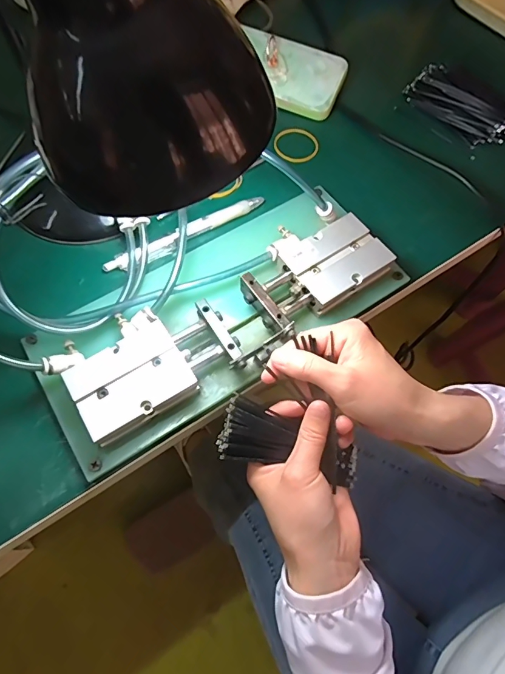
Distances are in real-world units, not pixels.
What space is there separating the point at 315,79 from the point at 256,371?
32.2 cm

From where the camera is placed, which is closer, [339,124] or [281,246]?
[281,246]

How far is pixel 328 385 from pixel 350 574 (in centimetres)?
12.1

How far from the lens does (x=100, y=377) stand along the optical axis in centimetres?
27.4

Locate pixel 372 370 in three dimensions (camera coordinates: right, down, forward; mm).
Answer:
(79, 22, 271)

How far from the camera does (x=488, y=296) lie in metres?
1.11

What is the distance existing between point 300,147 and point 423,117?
0.14 m

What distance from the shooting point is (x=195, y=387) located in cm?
28.5

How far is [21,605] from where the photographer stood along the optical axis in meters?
0.86

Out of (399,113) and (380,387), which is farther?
(399,113)

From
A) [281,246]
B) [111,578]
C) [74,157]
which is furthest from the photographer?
[111,578]

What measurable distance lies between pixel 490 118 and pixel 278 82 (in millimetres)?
214

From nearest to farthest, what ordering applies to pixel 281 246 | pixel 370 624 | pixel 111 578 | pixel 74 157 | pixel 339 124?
pixel 74 157, pixel 370 624, pixel 281 246, pixel 339 124, pixel 111 578

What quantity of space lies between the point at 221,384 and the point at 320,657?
0.18 m

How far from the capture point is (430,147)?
1.353 feet

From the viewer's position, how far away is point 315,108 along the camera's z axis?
41.6 cm

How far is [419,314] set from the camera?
1.17 meters

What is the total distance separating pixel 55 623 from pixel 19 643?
70mm

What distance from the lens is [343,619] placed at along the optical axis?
25.0cm

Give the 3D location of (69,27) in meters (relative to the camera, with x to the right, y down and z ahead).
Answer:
(-0.064, -0.109, 0.146)

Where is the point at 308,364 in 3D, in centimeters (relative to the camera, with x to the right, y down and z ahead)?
(3.7, 1.8, 27.0)

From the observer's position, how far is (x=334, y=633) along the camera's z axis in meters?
0.25
